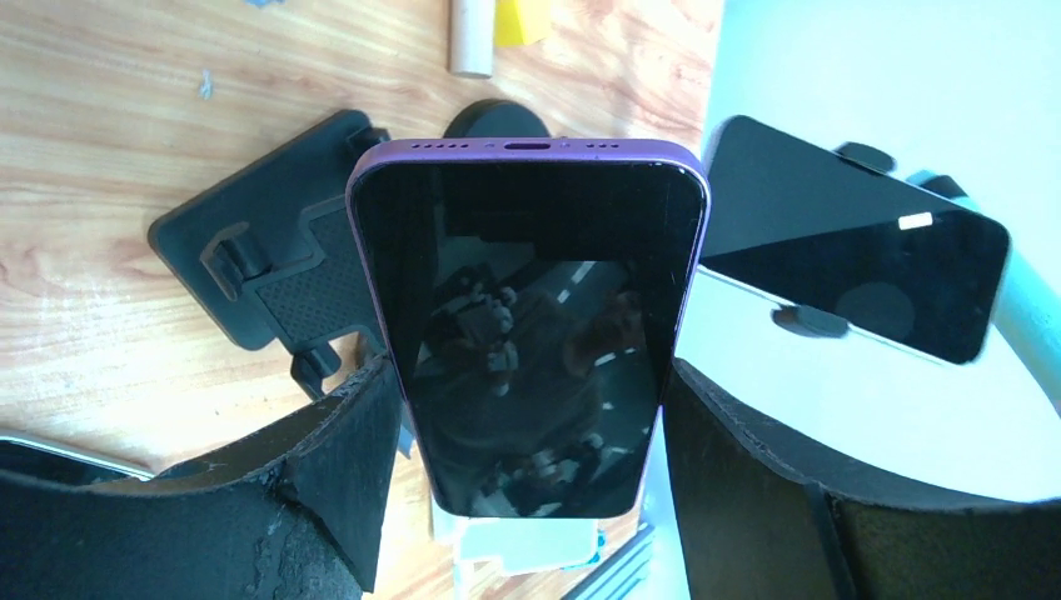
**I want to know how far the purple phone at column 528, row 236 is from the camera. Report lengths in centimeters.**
Around 10.8 centimeters.

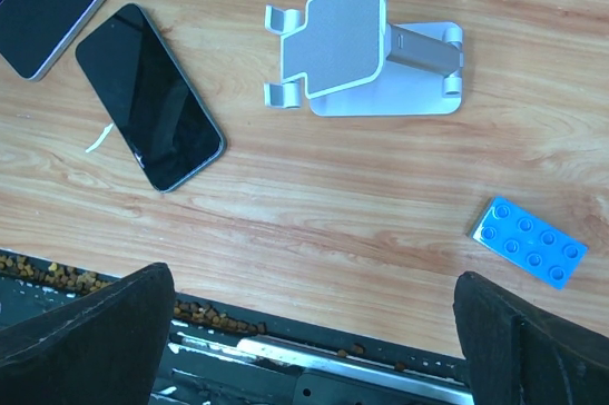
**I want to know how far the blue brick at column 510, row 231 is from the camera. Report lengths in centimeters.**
Around 30.4 centimeters.

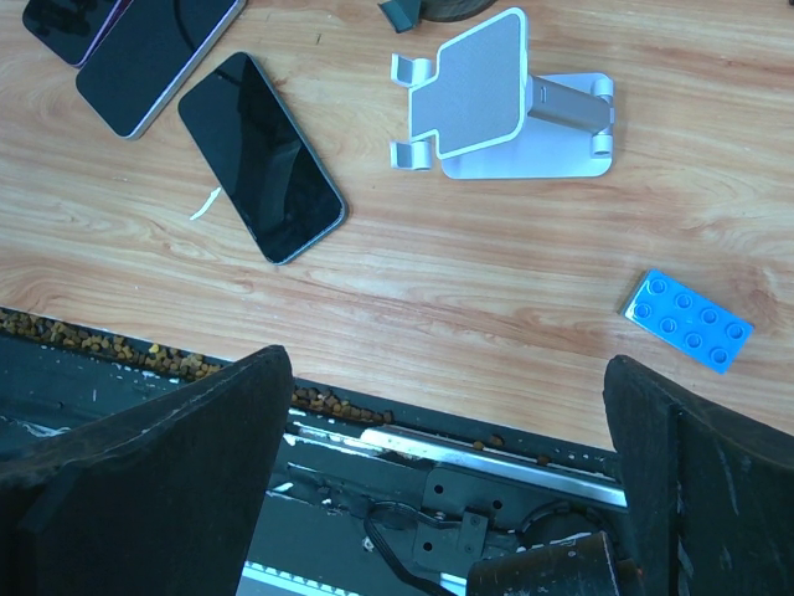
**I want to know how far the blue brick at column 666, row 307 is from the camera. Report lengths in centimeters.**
Around 30.1 centimeters.

